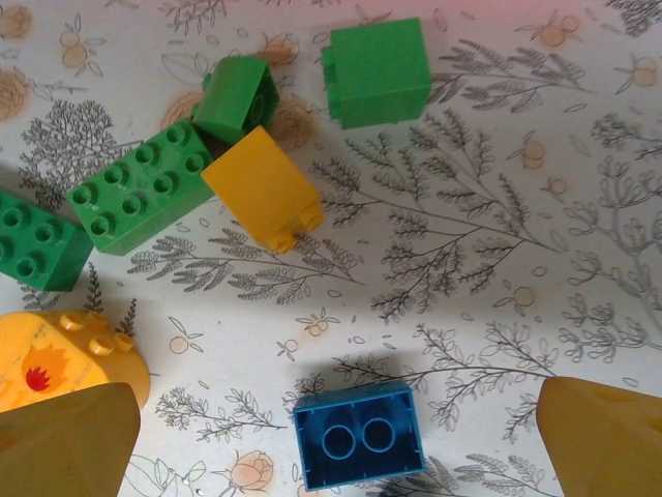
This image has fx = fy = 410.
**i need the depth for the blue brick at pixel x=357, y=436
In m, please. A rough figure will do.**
0.16 m.

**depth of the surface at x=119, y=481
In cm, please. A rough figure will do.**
9 cm.

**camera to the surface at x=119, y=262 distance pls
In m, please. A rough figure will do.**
0.19 m.

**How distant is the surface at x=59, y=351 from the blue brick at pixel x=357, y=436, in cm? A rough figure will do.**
12 cm.

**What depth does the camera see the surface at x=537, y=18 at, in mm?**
200 mm.

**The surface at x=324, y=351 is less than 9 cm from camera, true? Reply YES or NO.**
NO.

